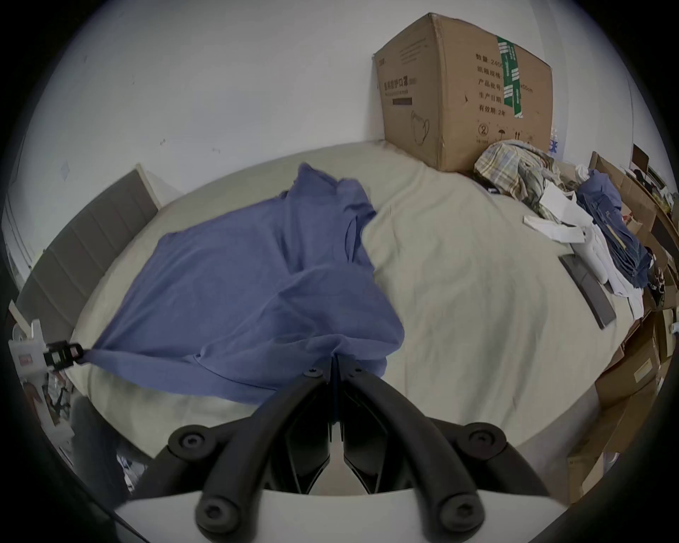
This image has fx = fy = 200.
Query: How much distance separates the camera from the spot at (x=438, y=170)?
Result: approximately 19.5 inches
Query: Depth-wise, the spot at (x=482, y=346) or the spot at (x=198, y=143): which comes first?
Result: the spot at (x=482, y=346)
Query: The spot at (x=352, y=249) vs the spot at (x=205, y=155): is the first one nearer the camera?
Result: yes
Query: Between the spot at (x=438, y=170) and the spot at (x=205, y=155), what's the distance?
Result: approximately 46.1 inches
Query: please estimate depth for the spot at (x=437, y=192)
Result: approximately 15.3 inches
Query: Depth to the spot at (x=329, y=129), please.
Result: approximately 34.2 inches
